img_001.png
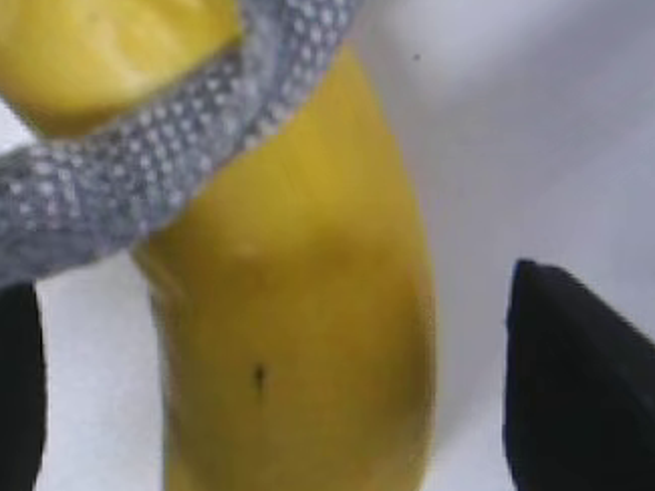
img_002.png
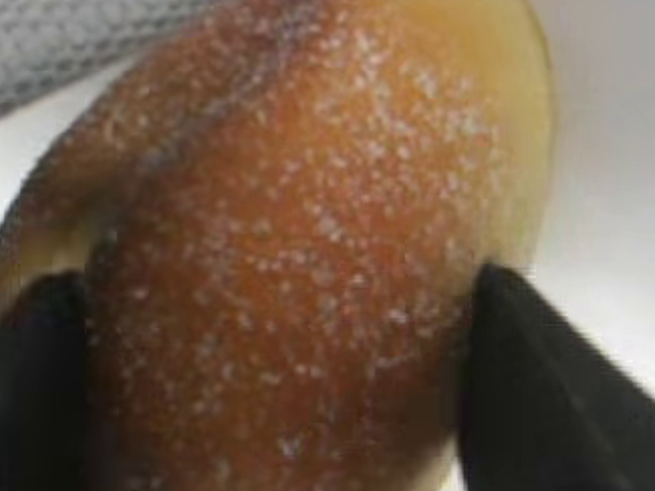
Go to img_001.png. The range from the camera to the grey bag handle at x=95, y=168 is ten centimetres.
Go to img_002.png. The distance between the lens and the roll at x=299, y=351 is ten centimetres.
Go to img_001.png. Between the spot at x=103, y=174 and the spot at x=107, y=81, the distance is one centimetre.
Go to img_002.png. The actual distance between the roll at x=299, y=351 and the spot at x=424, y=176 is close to two centimetres.
